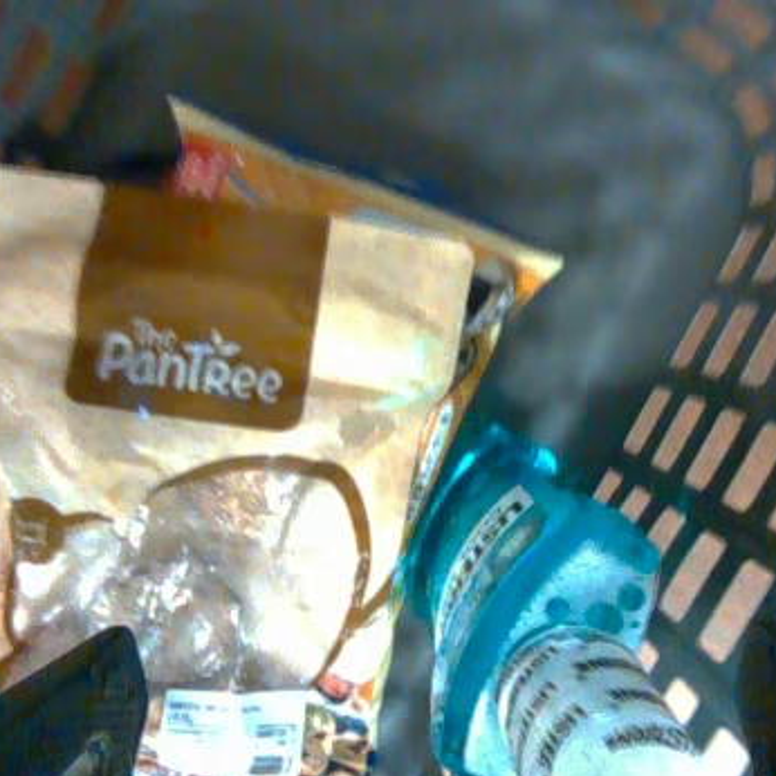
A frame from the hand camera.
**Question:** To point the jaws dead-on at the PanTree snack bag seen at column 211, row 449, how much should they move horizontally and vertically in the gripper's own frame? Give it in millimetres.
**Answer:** left 70 and down 37

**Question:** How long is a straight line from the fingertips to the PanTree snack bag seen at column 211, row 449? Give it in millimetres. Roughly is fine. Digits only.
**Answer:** 144

